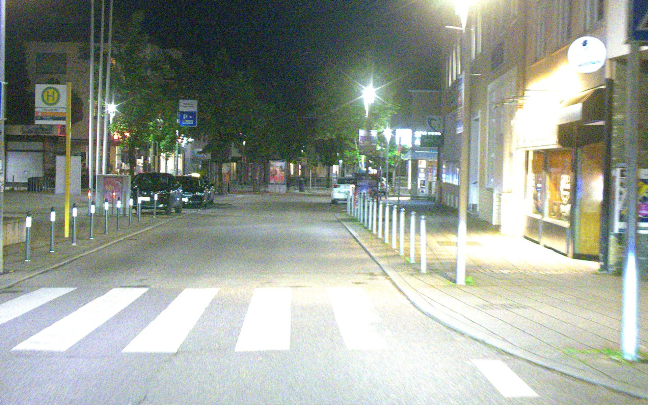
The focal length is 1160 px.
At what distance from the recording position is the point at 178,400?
811 centimetres

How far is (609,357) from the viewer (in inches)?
381

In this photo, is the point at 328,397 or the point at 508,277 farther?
the point at 508,277

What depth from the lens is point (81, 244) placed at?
79.7 ft

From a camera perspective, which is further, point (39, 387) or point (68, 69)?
point (68, 69)

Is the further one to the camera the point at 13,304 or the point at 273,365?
the point at 13,304

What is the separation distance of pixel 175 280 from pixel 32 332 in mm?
6000

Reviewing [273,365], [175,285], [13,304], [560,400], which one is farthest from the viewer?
[175,285]

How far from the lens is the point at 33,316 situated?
43.3 feet

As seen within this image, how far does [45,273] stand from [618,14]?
10100 mm

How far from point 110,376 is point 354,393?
2036 mm

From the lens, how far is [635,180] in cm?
1802

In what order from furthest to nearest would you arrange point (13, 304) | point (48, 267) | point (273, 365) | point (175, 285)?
point (48, 267) → point (175, 285) → point (13, 304) → point (273, 365)

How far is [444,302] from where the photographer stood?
14.2m

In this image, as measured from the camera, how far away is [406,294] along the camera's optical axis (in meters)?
15.9

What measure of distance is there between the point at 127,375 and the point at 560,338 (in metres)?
4.17

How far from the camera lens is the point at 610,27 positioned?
2015 centimetres

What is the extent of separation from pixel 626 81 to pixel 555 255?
18.6 ft

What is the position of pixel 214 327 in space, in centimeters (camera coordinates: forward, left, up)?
(1223, 114, -136)

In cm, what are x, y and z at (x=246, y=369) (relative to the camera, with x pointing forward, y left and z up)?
(953, 62, -140)

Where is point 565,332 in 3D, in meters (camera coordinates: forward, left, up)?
(11.37, -2.40, -1.31)

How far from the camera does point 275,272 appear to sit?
1933cm

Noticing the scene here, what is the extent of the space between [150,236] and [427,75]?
151 feet
